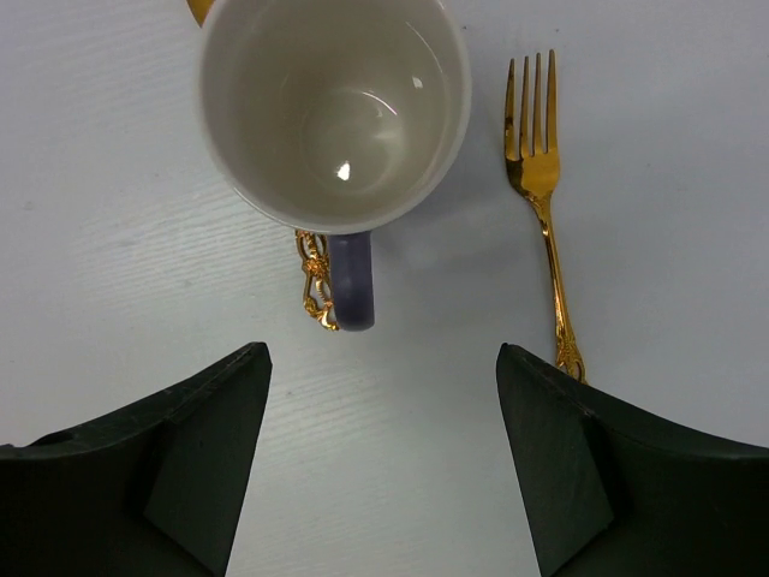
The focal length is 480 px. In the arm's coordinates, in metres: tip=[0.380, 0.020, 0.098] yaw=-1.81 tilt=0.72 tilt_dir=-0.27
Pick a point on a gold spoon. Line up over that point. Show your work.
Gold spoon: at (316, 287)
Spot straight below the gripper: (379, 303)
Gap right in the image ≈ -0.032 m
Gap up in the image ≈ 0.009 m
Image right, in the arm's axes = (cos(yaw), sin(yaw)) = (cos(-1.81), sin(-1.81)) = (-0.237, -0.972)
Image up, in the arm's axes = (-sin(yaw), cos(yaw)) = (0.972, -0.237)
Move = gap right × image right + gap up × image up = -0.032 × (-0.237, -0.972) + 0.009 × (0.972, -0.237) = (0.016, 0.029) m
Target = tip + move = (0.380, 0.020) + (0.016, 0.029) = (0.396, 0.049) m
Distance to move = √(0.016² + 0.029²) = 0.033 m
Lined up before the move (within 0.02 m)? 0.033 ≥ 0.02, so no
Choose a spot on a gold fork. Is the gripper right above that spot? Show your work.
Gold fork: at (540, 216)
Spot straight below the gripper: (379, 303)
Gap right in the image ≈ 0.081 m
Gap up in the image ≈ 0.042 m
Image right, in the arm's axes = (cos(yaw), sin(yaw)) = (cos(-1.81), sin(-1.81)) = (-0.237, -0.972)
Image up, in the arm's axes = (-sin(yaw), cos(yaw)) = (0.972, -0.237)
Move = gap right × image right + gap up × image up = 0.081 × (-0.237, -0.972) + 0.042 × (0.972, -0.237) = (0.022, -0.089) m
Target = tip + move = (0.380, 0.020) + (0.022, -0.089) = (0.402, -0.069) m
Distance to move = √(0.022² + (-0.089)²) = 0.092 m
Lined up (within 0.02 m)? 0.092 ≥ 0.02, so no
